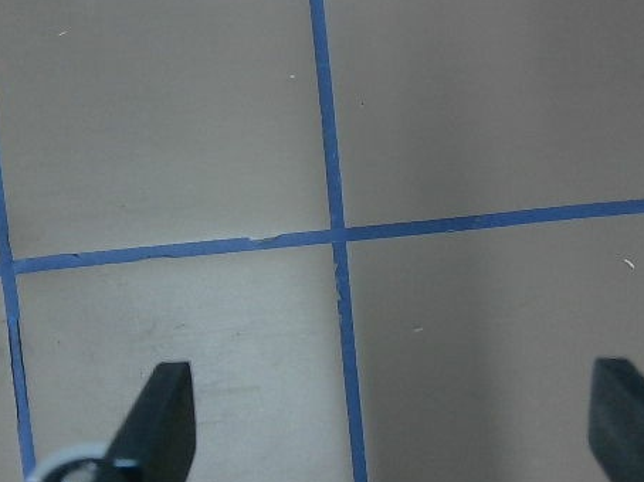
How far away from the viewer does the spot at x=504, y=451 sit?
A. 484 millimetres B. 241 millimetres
A
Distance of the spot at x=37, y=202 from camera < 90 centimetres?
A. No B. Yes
B
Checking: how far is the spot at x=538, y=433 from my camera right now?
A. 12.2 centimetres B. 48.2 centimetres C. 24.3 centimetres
B
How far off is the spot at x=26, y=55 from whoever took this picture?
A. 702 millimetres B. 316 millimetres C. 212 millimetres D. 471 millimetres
D
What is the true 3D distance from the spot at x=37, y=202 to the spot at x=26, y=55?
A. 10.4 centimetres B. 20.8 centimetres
A
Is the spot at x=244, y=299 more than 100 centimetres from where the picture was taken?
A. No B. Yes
A
